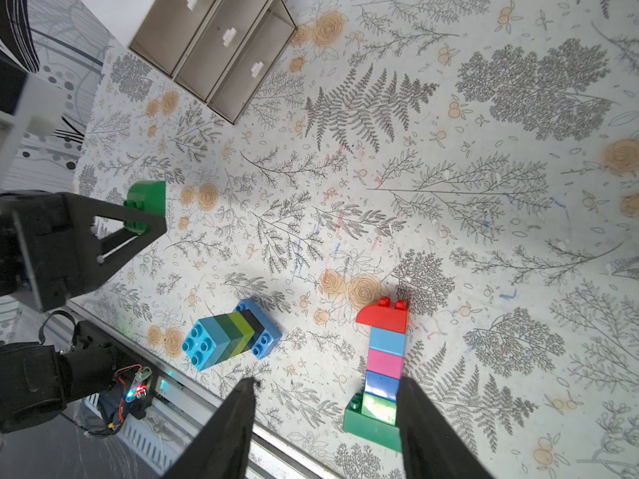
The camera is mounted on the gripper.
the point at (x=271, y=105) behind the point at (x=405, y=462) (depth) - 11.2in
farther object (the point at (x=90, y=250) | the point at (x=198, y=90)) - the point at (x=198, y=90)
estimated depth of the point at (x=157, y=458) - 15.0in
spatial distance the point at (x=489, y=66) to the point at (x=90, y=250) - 15.1in
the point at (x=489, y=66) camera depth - 10.5in
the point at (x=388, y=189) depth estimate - 11.6in
